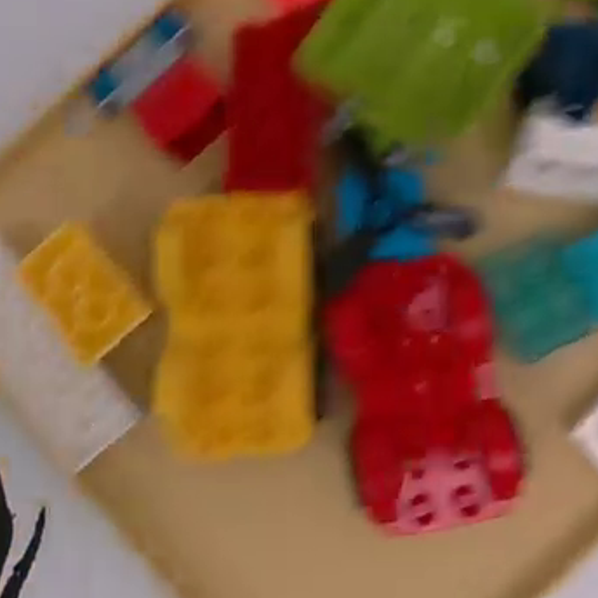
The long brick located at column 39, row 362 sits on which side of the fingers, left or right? left
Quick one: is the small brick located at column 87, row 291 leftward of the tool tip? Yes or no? yes
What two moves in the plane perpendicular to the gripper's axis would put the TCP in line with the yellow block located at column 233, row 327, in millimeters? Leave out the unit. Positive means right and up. (-35, -59)
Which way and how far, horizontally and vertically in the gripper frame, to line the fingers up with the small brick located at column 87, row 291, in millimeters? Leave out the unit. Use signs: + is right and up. (-94, -55)
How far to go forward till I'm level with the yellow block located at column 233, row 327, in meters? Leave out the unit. 0.138
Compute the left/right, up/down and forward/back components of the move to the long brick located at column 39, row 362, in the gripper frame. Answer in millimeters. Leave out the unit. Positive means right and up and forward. (-116, -84, 153)
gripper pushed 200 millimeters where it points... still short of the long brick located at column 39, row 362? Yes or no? no
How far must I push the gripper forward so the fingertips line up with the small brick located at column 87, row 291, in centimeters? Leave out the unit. 15.9
